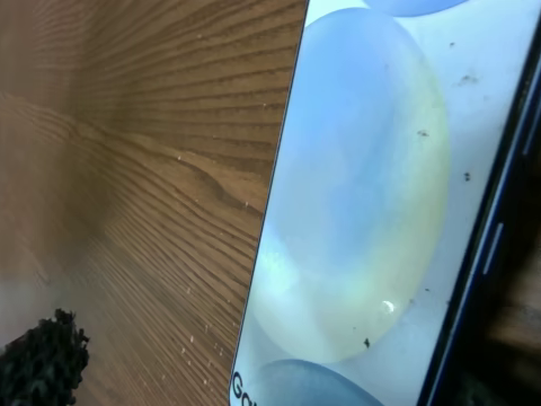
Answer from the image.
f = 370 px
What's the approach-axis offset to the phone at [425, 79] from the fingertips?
1.9 cm
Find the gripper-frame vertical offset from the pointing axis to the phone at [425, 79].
6.1 cm up
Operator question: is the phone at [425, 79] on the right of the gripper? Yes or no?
Yes
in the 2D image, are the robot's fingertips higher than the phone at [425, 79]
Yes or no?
No
